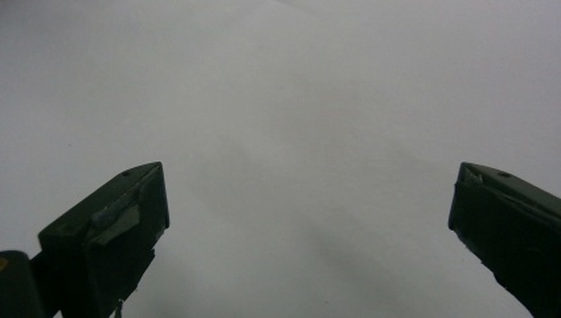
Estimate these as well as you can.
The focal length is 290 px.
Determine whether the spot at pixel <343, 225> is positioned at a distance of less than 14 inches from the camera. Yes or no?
yes
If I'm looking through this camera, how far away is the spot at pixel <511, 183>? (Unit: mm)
Depth: 72 millimeters.
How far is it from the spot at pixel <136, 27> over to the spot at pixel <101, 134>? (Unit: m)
0.112 meters or so.
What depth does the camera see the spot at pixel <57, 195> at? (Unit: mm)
I'd say 182 millimeters.
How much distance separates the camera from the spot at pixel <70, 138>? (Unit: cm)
It's roughly 20.2 centimeters from the lens.
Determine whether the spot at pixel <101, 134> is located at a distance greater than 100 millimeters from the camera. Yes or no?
yes
